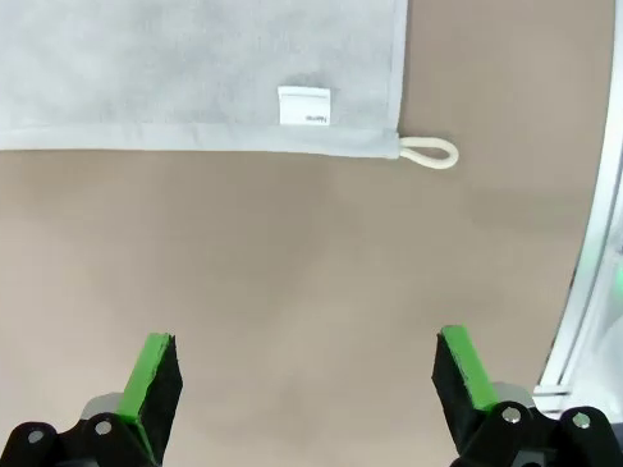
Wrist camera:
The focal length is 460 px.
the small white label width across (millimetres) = 31
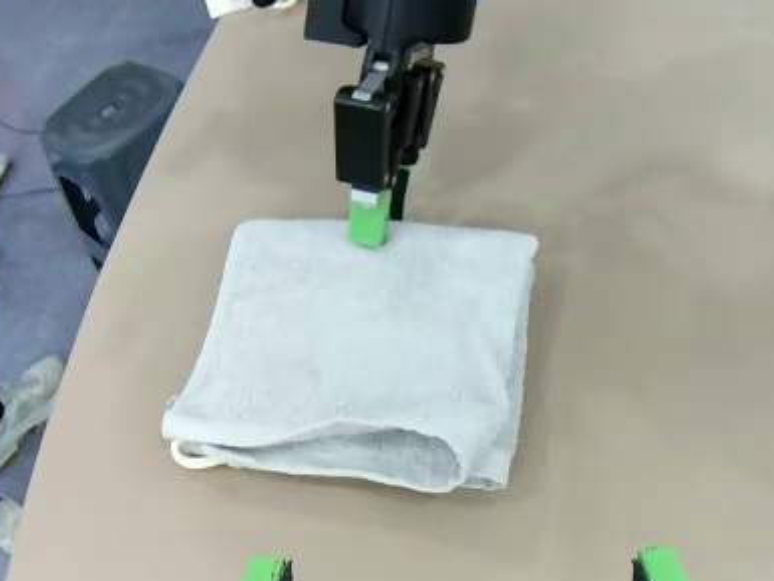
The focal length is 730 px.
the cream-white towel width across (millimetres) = 195
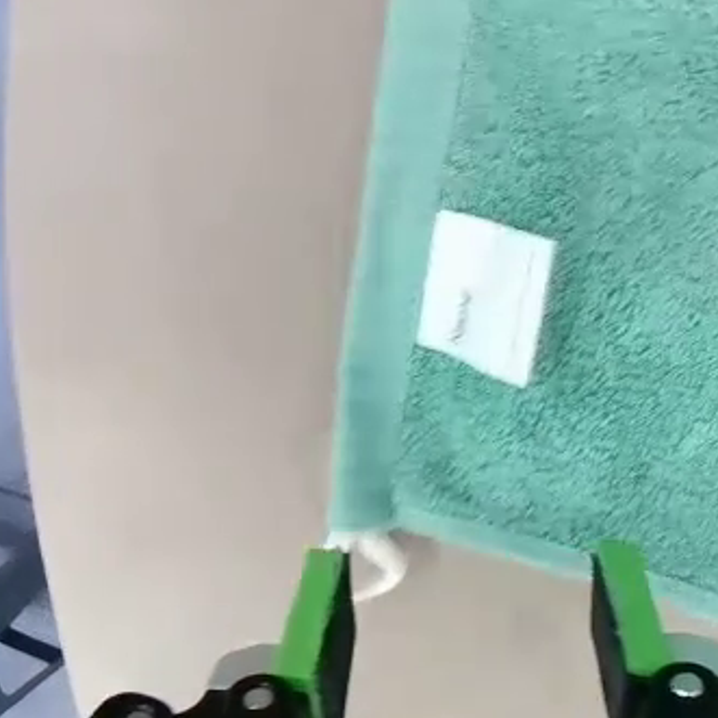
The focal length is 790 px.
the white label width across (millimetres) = 27
